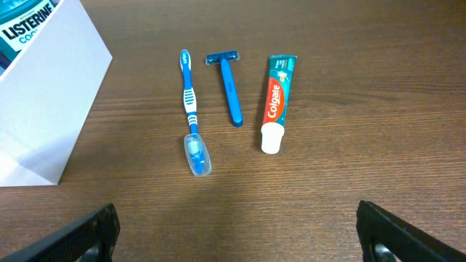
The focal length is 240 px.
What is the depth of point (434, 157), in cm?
21.2
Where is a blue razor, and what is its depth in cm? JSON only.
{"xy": [230, 55], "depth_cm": 30.3}
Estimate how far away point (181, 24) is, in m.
0.37
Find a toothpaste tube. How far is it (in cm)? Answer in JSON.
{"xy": [282, 62], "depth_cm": 28.3}
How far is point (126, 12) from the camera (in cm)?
40.5
